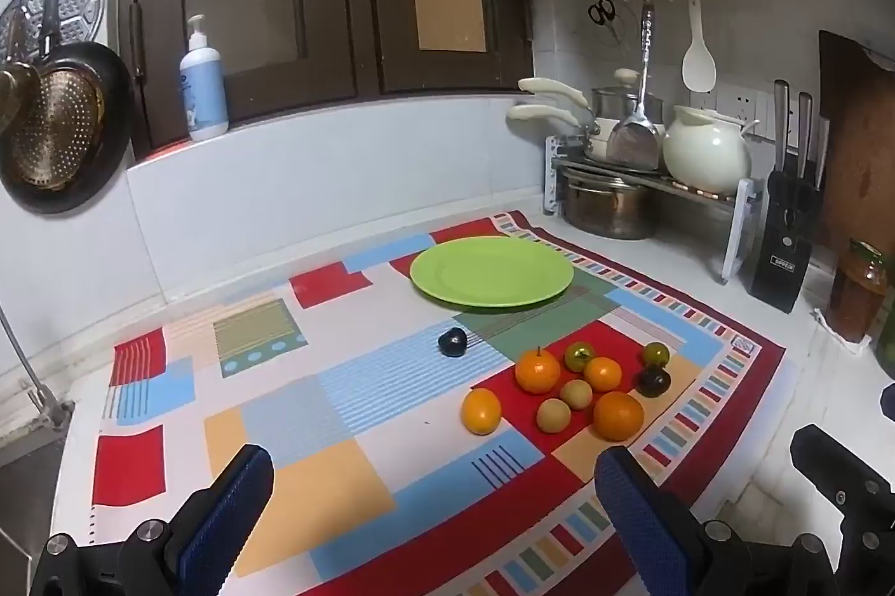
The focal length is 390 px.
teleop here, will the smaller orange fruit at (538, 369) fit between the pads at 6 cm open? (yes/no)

Yes.

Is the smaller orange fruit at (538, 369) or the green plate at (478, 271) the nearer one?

smaller orange fruit

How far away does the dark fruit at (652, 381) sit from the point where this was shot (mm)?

309

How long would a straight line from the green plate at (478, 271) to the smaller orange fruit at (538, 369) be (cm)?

24.6

